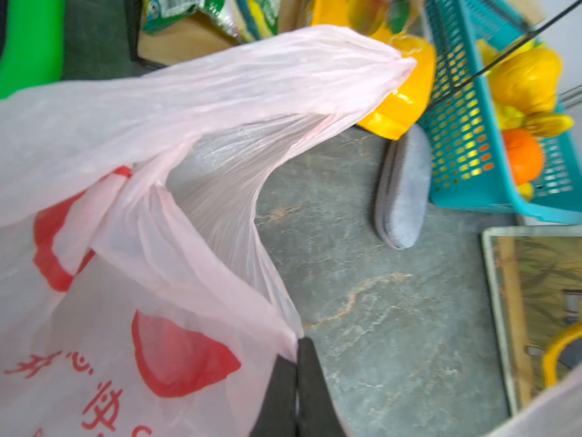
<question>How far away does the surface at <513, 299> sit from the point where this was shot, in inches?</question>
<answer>Around 14.4in.</answer>
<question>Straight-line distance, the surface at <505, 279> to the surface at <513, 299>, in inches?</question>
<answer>Looks like 1.1in.</answer>
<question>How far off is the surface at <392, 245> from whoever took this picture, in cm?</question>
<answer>The camera is 28.1cm from the surface at <392, 245>.</answer>
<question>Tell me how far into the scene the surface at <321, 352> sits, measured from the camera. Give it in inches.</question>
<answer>I'd estimate 9.0in.</answer>
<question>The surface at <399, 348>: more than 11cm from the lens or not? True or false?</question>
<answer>True.</answer>
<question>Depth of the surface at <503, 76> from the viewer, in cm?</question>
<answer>Approximately 33.3cm.</answer>
